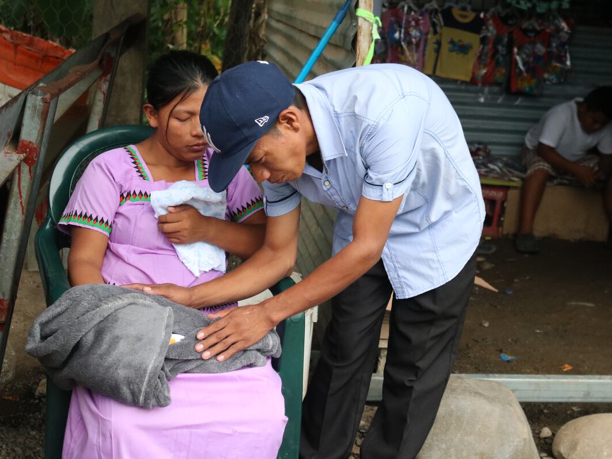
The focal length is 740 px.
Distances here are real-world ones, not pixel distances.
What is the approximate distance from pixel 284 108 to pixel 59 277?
0.81 metres

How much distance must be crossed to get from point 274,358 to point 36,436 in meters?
1.19

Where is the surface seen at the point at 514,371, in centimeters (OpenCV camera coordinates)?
(108, 73, 379)

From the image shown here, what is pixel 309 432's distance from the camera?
103 inches

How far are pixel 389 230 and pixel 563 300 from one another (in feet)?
10.2

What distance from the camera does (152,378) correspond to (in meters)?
1.75

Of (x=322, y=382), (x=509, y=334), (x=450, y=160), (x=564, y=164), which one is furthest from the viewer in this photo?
(x=564, y=164)

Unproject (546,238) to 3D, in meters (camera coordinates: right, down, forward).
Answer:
(1.93, 0.07, 5.86)

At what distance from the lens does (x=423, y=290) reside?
2.34 metres

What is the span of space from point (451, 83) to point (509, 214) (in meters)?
1.22

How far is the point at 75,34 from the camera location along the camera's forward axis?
5525 millimetres

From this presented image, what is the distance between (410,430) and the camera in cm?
255

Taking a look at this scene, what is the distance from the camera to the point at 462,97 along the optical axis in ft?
20.3

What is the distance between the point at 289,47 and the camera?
511 centimetres

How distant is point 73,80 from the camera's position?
2.49m

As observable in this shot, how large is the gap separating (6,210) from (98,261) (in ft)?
1.62

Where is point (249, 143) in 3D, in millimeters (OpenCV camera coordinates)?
(-134, -204, 1742)

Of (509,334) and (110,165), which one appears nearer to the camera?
(110,165)

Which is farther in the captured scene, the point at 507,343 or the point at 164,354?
the point at 507,343

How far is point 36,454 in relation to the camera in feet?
8.81

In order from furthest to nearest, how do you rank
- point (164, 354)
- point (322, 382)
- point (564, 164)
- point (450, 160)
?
point (564, 164), point (322, 382), point (450, 160), point (164, 354)

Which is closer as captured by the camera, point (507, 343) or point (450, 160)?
point (450, 160)

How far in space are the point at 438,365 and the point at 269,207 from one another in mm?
830
